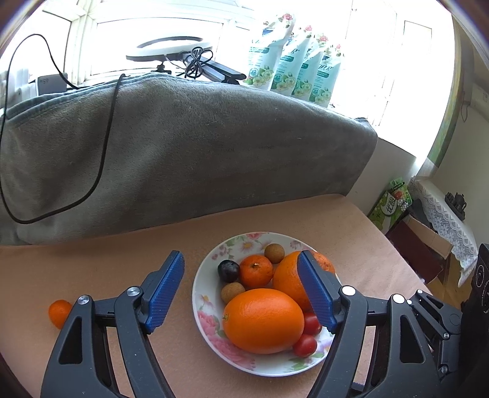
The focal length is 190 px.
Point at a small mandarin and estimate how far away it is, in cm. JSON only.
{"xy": [256, 269], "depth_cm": 19.6}
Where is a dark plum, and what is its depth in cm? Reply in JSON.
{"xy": [228, 270], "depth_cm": 19.2}
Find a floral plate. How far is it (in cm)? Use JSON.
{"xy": [211, 318], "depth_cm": 15.7}
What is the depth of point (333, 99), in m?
1.162
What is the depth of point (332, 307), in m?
0.065
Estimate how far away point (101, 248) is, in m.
0.195
